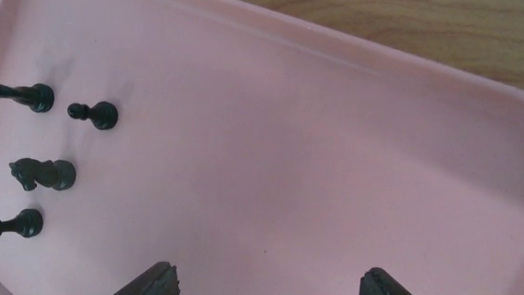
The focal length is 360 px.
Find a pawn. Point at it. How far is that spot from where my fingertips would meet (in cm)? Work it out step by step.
Where the fingertips would meet: pixel (272, 285), depth ≈ 9.5 cm
Pawn: pixel (103, 114), depth ≈ 19.0 cm
Ahead = object depth − fingertip depth = 19.0 − 9.5 = 9.5 cm
Right of the fingertips ≈ -8.8 cm
Down from the fingertips ≈ -5.7 cm
Straight-line distance = √(ahead² + right² + down²) = √(9.5² + (-8.8)² + (-5.7)²) = 14.1 cm
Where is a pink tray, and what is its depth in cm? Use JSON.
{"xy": [285, 155], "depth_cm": 15.8}
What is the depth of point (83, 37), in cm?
20.8
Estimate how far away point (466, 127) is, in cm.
13.1
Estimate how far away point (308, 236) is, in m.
0.15
